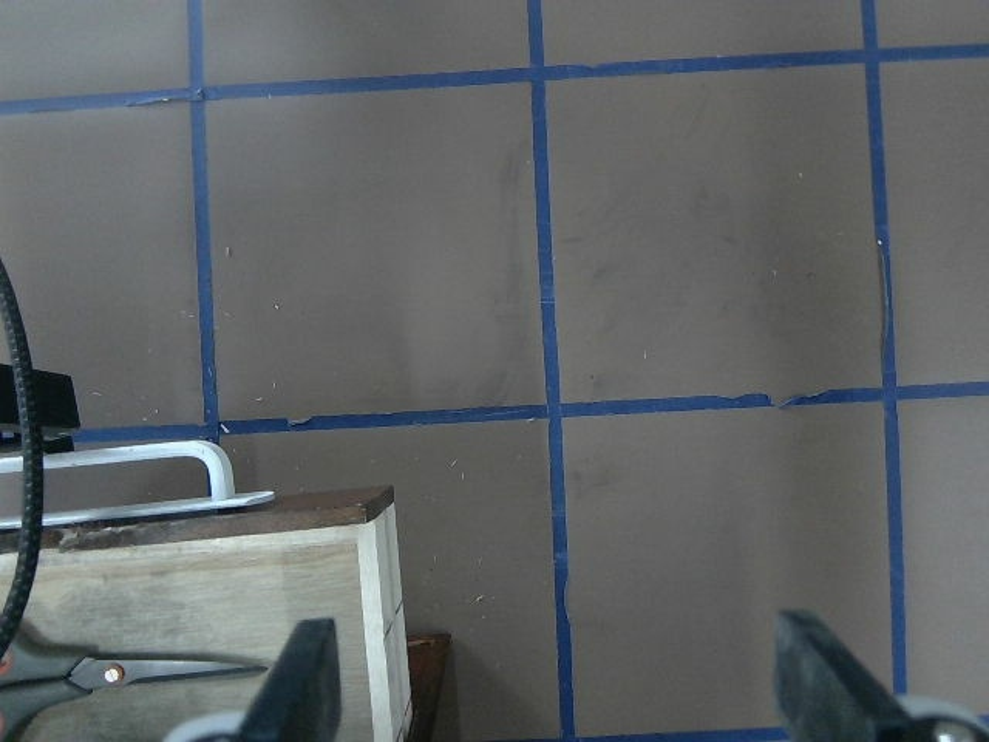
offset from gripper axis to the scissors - Left by 244 mm, then down by 116 mm.
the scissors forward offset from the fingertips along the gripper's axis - 187 mm.
